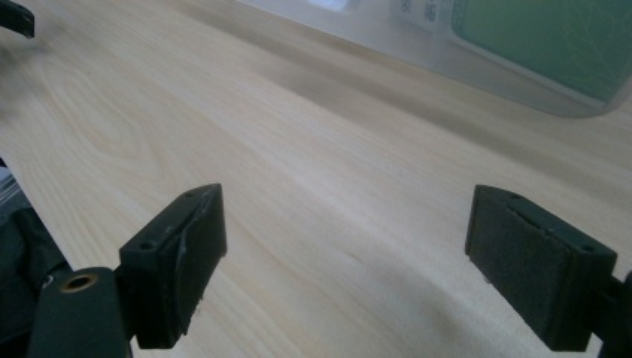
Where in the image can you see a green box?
(535, 45)

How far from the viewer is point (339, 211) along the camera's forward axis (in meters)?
0.163

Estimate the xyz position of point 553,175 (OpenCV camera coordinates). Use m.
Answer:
(0.110, -0.002, 0.148)

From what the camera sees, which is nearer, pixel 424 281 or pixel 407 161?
pixel 424 281

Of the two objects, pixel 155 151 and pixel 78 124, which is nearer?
pixel 155 151

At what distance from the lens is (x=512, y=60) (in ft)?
0.605

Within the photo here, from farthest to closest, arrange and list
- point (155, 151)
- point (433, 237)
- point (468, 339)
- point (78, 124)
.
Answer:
point (78, 124)
point (155, 151)
point (433, 237)
point (468, 339)

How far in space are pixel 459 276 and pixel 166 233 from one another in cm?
11.8

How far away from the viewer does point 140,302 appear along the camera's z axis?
6.5 centimetres

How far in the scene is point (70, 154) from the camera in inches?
9.20

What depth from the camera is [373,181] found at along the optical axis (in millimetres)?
167

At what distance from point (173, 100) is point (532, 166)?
0.229 m

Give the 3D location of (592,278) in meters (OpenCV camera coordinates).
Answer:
(0.055, 0.020, 0.064)

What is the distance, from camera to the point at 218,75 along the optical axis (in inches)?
9.44

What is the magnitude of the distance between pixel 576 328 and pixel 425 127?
0.409ft

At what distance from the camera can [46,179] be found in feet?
0.741

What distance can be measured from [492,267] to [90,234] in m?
0.211

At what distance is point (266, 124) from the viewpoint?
0.669 feet
